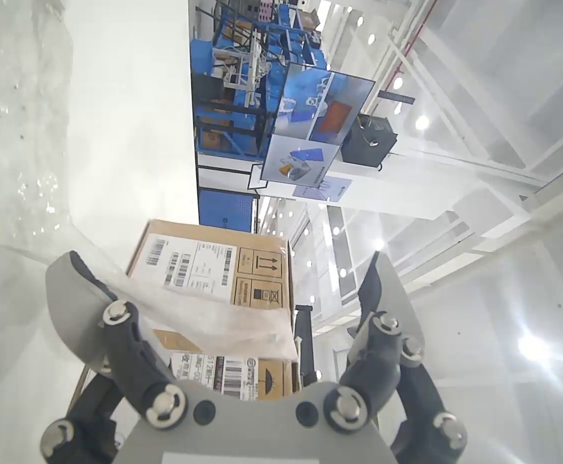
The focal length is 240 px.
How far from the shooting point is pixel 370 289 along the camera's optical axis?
0.342 feet

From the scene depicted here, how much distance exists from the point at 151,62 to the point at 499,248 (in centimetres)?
580.6

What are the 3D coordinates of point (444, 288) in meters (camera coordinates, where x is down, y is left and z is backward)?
(1.119, -3.226, -4.924)

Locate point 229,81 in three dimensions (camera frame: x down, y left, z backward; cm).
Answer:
(-168.6, 58.5, -268.0)

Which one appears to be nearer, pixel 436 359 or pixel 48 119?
pixel 48 119

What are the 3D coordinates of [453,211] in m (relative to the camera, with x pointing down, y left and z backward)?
(-0.366, -3.029, -4.455)

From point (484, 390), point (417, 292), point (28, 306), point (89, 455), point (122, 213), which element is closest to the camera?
point (89, 455)

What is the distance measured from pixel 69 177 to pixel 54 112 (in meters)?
0.033

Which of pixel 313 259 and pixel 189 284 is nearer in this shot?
pixel 189 284

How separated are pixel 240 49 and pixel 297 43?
163.7cm

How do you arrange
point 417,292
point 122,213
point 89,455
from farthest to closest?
point 417,292 → point 122,213 → point 89,455

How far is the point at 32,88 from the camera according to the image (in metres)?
0.083

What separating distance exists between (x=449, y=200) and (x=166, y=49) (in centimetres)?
521.0

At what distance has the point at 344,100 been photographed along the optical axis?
2.406 meters

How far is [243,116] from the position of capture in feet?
9.453

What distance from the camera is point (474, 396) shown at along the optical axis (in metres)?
3.828

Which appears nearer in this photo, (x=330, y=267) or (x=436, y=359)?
(x=436, y=359)

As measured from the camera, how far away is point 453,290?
15.662 ft

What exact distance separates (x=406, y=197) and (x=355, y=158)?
3.977ft

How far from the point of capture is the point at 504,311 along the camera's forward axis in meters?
4.012

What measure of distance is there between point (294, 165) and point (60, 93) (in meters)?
3.037

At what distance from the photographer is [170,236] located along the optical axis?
0.810 feet

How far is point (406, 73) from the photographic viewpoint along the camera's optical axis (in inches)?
190.51
